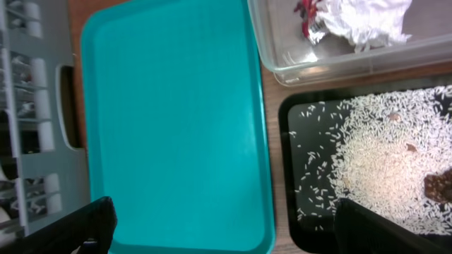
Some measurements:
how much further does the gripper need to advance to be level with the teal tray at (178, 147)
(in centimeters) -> Looks like 23.8 cm.
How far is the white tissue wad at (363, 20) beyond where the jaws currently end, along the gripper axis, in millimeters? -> Roughly 190 mm ahead of the tips.
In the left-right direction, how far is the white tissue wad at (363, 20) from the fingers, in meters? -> That's 0.144 m to the right.
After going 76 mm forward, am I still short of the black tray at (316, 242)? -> yes
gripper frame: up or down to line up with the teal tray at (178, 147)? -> Go down.
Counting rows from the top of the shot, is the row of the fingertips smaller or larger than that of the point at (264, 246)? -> The row number is smaller for the fingertips.
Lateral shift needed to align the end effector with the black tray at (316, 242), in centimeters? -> 11.8 cm to the right, roughly.
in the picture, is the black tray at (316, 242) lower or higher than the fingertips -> In the picture, the black tray at (316, 242) appears lower than the fingertips.
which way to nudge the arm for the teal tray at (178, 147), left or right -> Left, that's it.
